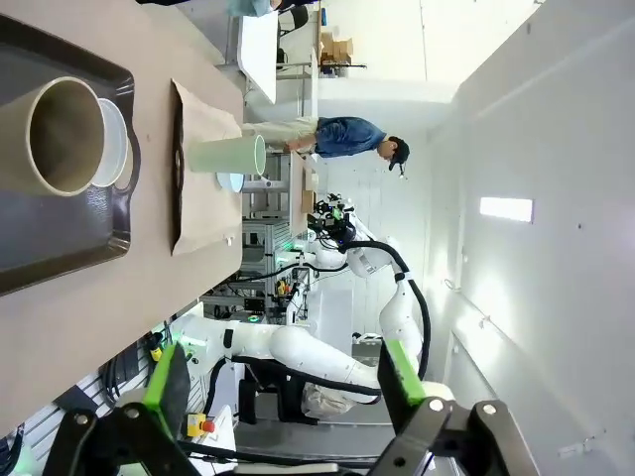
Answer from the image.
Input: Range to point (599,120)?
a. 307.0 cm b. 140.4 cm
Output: b
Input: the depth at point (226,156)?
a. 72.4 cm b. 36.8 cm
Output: a
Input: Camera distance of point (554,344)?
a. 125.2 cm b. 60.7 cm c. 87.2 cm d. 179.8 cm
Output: d
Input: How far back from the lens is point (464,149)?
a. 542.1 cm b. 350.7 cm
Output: b
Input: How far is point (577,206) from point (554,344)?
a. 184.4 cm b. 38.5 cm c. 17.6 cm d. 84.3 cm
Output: d
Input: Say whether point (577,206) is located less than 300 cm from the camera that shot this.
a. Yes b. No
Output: a
